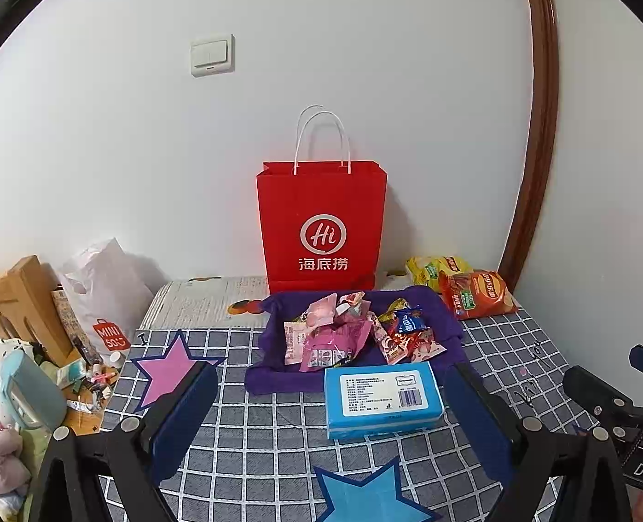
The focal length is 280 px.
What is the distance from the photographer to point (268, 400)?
0.383 metres

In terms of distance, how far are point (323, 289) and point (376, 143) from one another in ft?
1.088

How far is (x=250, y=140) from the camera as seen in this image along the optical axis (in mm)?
528

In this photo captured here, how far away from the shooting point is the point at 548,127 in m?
0.503

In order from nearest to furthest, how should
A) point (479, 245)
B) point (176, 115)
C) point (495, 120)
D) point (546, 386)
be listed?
point (546, 386)
point (176, 115)
point (495, 120)
point (479, 245)

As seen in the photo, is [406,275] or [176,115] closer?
[176,115]

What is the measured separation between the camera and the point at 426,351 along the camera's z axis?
450 mm

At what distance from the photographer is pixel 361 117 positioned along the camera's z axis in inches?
20.82

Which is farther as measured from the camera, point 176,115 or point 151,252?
point 151,252

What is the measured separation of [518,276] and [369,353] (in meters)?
0.598

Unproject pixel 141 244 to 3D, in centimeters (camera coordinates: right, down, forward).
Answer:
(-44.8, -5.0, 60.0)

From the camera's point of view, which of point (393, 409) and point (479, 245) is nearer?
point (393, 409)

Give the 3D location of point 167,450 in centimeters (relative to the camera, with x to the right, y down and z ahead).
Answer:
(-4.7, 5.6, 6.1)

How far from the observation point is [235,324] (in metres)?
0.526

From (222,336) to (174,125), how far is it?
44.3cm

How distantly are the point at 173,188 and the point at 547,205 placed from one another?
0.940m

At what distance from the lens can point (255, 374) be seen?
0.390 metres

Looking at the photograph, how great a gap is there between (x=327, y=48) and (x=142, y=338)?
26.61 inches

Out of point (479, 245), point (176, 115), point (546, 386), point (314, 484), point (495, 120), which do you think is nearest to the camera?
point (314, 484)

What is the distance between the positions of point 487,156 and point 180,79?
0.725 meters

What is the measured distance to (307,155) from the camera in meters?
0.558

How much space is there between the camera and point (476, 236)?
70.5 cm

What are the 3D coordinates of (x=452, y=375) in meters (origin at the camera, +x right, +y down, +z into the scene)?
(0.052, 0.045, 0.096)
